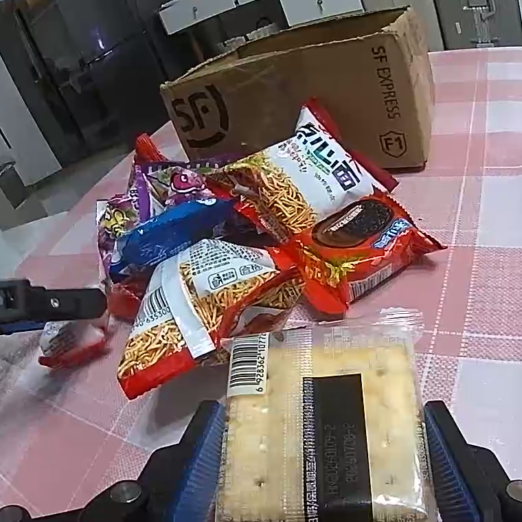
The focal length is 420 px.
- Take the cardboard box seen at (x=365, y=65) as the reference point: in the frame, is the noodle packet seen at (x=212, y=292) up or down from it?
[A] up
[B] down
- [B] down
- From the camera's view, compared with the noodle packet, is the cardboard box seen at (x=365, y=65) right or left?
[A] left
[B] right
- [B] right
